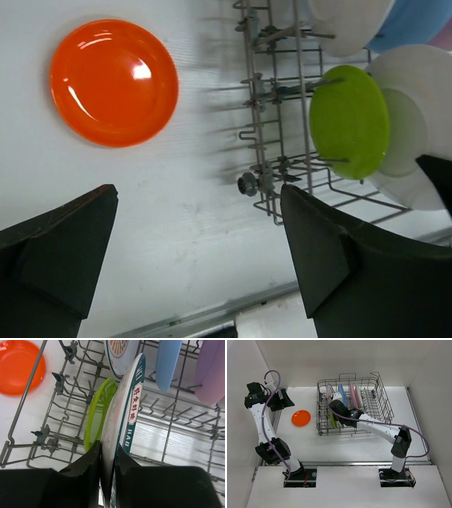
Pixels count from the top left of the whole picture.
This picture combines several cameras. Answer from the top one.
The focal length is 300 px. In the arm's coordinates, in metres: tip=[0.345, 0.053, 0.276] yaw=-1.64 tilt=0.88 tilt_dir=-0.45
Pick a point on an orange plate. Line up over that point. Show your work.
Orange plate: pixel (114, 81)
Where the gripper would land: (123, 155)
Gap right in the picture ≈ -0.008 m
Gap up in the picture ≈ 0.092 m
Picture right, in the arm's axes = (cos(yaw), sin(yaw)) = (cos(-1.64), sin(-1.64)) = (-0.069, -0.998)
Picture up, in the arm's axes = (-sin(yaw), cos(yaw)) = (0.998, -0.069)
Move = gap right × picture right + gap up × picture up = -0.008 × (-0.069, -0.998) + 0.092 × (0.998, -0.069) = (0.092, 0.002) m
Goal = tip + move = (0.345, 0.053) + (0.092, 0.002) = (0.437, 0.055) m
Distance to move = √(0.092² + 0.002²) = 0.092 m
Lined up already (within 0.02 m)? 0.092 ≥ 0.02, so no
